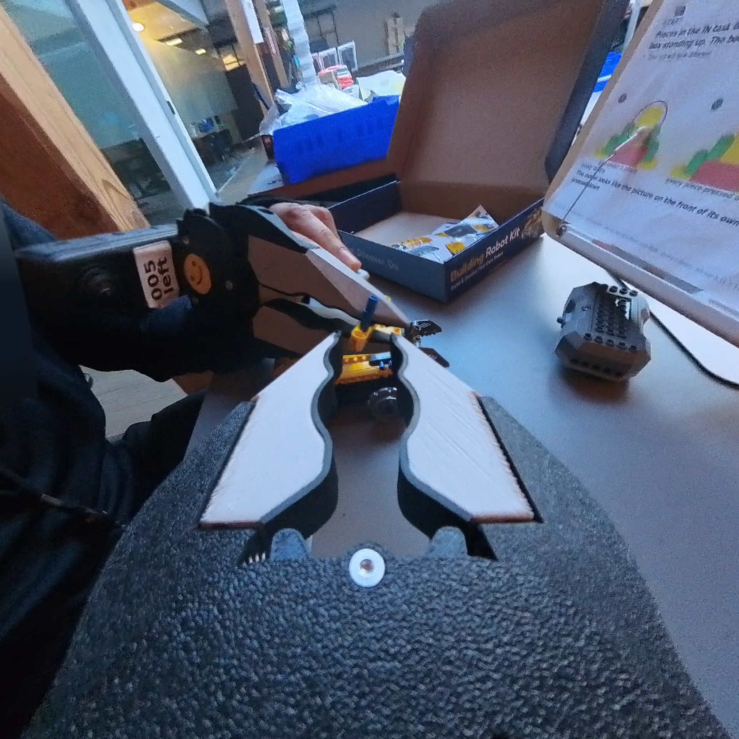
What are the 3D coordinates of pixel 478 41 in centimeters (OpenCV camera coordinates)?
(17.2, -51.9, 49.1)

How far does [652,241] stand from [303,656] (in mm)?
350

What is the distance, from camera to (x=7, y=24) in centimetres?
64.0

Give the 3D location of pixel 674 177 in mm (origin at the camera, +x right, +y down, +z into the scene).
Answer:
(241, -152, 245)

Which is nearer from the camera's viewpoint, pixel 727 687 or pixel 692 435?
pixel 727 687

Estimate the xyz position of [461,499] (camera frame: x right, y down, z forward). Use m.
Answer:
(0.020, 0.028, 0.067)

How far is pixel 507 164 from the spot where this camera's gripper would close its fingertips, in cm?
48.9

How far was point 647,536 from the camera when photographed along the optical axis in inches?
7.48

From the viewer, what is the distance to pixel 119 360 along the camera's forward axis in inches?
15.04

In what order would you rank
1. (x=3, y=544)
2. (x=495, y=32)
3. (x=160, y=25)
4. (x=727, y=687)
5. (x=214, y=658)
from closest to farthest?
(x=214, y=658), (x=727, y=687), (x=3, y=544), (x=495, y=32), (x=160, y=25)

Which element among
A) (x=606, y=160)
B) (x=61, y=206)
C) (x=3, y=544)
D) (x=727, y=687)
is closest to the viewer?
(x=727, y=687)

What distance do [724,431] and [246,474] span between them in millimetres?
322

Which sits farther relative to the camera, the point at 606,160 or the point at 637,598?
the point at 606,160

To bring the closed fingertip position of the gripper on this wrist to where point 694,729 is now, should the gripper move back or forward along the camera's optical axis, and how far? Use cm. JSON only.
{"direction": "back", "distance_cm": 11.3}

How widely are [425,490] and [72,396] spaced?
37.8 centimetres

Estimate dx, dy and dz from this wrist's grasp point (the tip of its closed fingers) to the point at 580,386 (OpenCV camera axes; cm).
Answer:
(18.7, 2.9, 12.2)

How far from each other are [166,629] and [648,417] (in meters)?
0.316

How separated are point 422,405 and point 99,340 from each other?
0.413 metres

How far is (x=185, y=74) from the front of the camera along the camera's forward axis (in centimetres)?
486.1

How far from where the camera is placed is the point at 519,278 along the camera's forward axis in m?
0.407

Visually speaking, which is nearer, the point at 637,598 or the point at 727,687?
the point at 637,598

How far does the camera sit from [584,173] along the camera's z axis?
0.319 m

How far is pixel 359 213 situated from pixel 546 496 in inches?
25.23

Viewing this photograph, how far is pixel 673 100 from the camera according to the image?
9.85 inches

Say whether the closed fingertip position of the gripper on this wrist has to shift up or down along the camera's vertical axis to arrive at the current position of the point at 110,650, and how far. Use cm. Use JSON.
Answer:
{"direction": "down", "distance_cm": 5.5}

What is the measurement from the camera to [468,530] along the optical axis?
6.3cm

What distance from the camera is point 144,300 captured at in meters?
0.186
